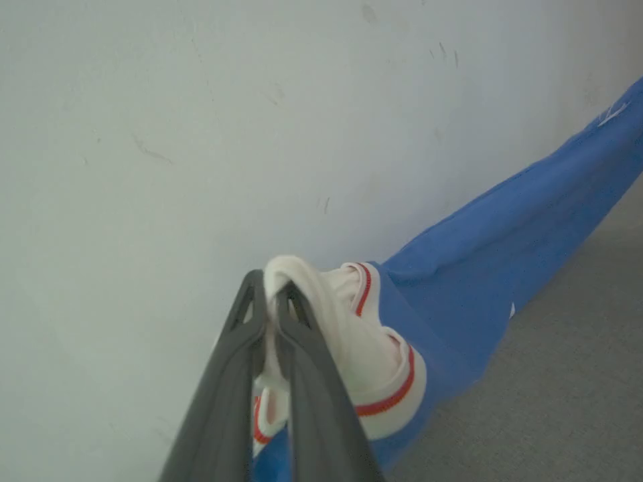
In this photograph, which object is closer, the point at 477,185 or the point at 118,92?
the point at 118,92

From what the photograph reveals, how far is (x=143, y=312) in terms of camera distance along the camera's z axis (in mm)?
288

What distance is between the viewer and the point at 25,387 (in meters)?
0.253

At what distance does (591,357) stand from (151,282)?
353 millimetres

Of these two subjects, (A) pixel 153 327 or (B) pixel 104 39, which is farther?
(A) pixel 153 327

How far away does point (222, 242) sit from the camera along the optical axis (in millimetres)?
306

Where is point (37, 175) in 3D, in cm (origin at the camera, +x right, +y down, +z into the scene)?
(-20.4, -4.8, 21.4)

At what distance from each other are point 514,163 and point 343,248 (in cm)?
29.4

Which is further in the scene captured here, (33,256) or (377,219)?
(377,219)

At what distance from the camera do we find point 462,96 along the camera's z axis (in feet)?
1.319

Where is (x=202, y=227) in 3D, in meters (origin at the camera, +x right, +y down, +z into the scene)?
(-0.109, -0.012, 0.291)

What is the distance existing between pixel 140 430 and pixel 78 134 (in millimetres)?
311

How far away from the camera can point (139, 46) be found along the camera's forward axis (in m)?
0.223

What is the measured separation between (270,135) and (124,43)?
5.07 inches

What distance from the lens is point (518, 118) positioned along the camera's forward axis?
470 mm

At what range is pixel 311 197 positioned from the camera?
1.121 ft

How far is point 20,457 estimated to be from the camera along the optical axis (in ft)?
0.884

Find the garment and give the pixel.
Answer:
(498, 261)
